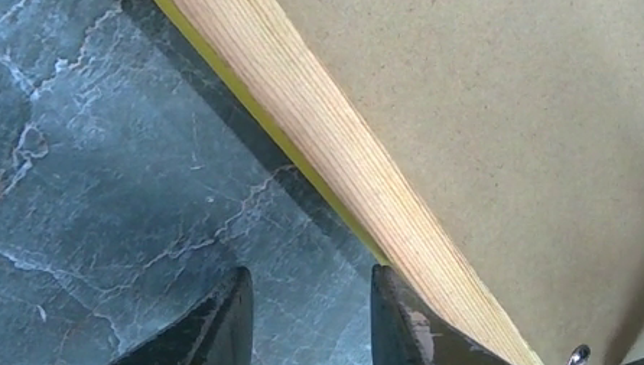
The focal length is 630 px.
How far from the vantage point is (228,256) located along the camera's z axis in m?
0.148

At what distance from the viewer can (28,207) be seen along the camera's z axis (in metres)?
0.126

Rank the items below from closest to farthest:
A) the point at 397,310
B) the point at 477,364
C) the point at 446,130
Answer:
the point at 477,364 → the point at 397,310 → the point at 446,130

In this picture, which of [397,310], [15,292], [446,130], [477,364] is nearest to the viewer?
[477,364]

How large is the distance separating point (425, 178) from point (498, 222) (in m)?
0.028

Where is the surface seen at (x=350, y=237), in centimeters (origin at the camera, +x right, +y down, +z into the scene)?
(0.7, 1.4, 16.1)

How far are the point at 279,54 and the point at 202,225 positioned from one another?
0.046 meters

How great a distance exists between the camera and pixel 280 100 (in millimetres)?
121

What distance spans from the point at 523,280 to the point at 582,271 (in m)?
0.023

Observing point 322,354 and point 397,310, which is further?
point 322,354

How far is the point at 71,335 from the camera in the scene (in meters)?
0.138

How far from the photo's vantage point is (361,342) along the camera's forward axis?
17.2cm

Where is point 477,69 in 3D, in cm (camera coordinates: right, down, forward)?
(3.7, -2.7, 15.0)

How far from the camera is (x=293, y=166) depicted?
0.484 feet

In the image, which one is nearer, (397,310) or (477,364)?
(477,364)

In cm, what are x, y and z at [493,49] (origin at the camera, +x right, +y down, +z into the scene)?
(4.1, -3.2, 15.1)

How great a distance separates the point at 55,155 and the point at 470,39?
0.311 feet

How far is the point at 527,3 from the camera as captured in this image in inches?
5.95

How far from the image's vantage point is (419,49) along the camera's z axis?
0.466 ft

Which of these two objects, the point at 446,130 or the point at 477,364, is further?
the point at 446,130

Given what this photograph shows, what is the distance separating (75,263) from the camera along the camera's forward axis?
13.3 centimetres

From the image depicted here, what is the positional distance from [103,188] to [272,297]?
50 millimetres

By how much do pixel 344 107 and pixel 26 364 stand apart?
0.090 metres
